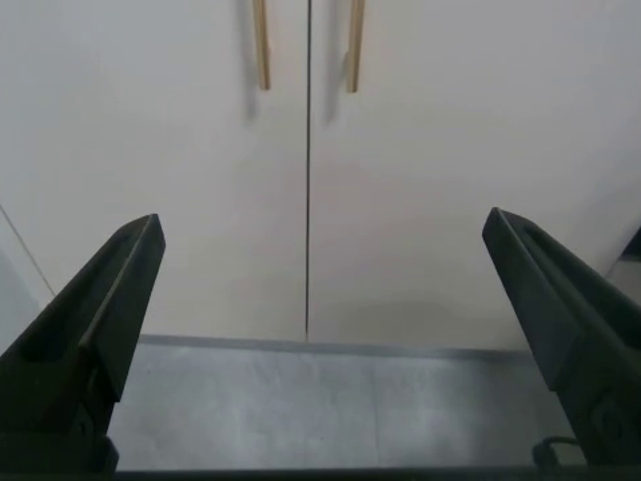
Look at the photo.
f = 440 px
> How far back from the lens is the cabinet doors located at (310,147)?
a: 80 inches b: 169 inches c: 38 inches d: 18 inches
d
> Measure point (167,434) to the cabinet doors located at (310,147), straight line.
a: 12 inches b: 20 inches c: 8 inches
b
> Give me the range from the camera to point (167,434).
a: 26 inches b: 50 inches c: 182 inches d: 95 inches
a
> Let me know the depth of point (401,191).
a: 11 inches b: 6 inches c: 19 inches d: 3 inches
c
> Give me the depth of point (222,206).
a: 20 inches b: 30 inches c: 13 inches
a
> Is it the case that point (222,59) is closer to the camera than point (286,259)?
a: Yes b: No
a
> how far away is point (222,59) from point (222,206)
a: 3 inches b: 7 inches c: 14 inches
b
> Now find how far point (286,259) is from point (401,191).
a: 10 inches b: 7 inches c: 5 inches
b
